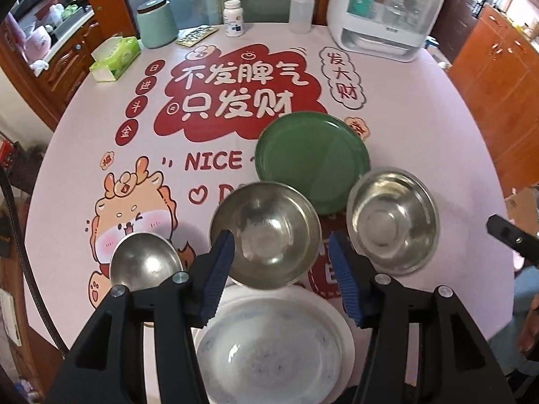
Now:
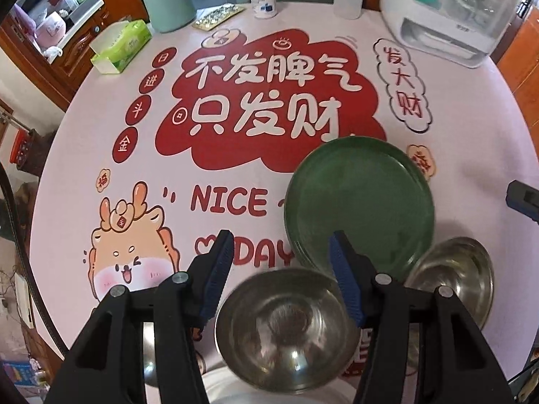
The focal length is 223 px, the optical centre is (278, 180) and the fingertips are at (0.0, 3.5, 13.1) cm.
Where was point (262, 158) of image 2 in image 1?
[236, 132]
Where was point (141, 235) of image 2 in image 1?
[143, 195]
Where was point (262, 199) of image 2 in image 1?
[238, 157]
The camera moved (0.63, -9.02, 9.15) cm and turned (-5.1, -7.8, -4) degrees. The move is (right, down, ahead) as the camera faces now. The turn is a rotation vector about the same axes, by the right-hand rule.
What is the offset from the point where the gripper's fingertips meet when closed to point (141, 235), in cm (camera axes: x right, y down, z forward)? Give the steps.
Match in image 1: (143, 195)
Lens distortion: too large to triangulate
Depth by eye ~ 24.3 cm
Right of the camera ~ -17.9 cm
Down from the camera ~ 7.2 cm
Offset = (right, down, depth) - fingertips = (-17.9, 7.2, 24.3) - (0.0, 3.5, 13.1) = (-17.9, 3.7, 11.2) cm
Between the fingers? no
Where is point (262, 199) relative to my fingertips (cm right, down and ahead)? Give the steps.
Match in image 1: (238, 157)
Lens distortion: small
Without the rotation = (238, 157) rotated by (5.1, 7.8, 4) degrees = (271, 135)
Shift in y = 135 - 199 = -64 px
Pixels from centre = 135 - 180 = -45 px
Depth = (focal length * move down - pixels from centre * move ahead) / shift = (223 * (-9.02) - (-45) * 9.15) / (-64) = (-2011.46 - (-411.75)) / (-64) = -1599.71 / (-64) = 25.0 cm
Right of the camera = (x - centre x) * depth / focal length = (262 - 278) * 25.0 / 223 = -1.8 cm
Down from the camera = (y - centre y) * depth / focal length = (199 - 180) * 25.0 / 223 = 2.1 cm
Offset = (right, down, depth) - fingertips = (-1.8, 2.1, 25.0) - (0.0, 3.5, 13.1) = (-1.8, -1.4, 11.9) cm
Between the fingers? no
